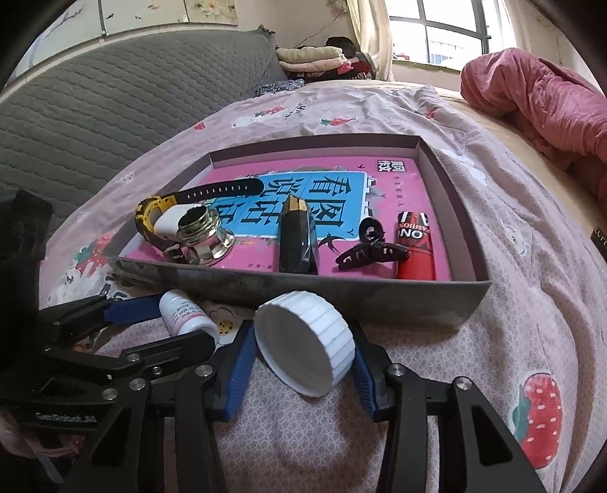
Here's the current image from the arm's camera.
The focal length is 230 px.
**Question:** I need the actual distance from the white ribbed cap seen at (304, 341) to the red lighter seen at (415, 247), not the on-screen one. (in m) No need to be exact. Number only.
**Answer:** 0.09

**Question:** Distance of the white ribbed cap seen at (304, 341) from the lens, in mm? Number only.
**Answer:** 92

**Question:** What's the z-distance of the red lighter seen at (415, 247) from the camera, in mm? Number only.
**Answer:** 128

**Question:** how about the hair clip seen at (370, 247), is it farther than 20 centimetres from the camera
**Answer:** no

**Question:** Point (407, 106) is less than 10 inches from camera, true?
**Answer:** no

